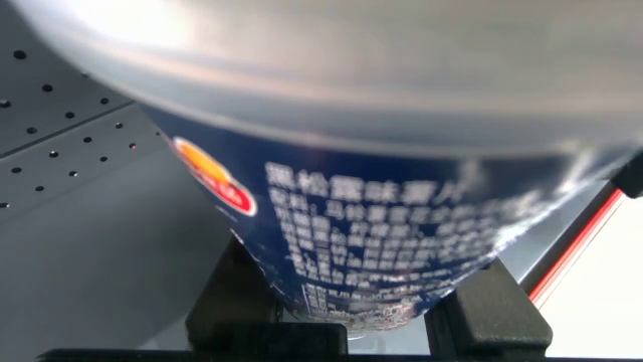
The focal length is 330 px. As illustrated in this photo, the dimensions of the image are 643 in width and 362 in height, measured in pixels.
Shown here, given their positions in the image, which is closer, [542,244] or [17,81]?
[17,81]

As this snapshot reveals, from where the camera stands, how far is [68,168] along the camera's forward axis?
25.4 centimetres

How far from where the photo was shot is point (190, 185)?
0.907 feet

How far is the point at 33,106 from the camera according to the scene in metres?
0.218

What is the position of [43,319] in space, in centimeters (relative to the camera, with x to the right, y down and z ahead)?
(-18.1, 8.8, 21.0)

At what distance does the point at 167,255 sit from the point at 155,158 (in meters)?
0.095

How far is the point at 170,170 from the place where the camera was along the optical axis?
11.11 inches

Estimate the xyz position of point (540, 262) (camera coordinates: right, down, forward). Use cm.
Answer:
(17.7, 6.4, 26.6)

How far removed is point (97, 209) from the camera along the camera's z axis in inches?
10.07

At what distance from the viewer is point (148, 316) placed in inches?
8.49

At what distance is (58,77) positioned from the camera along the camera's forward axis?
0.715ft

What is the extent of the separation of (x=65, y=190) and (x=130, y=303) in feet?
0.371

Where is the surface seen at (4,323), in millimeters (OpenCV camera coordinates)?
(-203, 89, 207)

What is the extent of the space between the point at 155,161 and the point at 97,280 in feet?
0.346

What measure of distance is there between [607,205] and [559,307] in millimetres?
126

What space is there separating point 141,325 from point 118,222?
0.084 meters

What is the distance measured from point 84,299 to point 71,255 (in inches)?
1.45

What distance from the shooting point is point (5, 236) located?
0.773ft

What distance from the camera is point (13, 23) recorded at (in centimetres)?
18.7
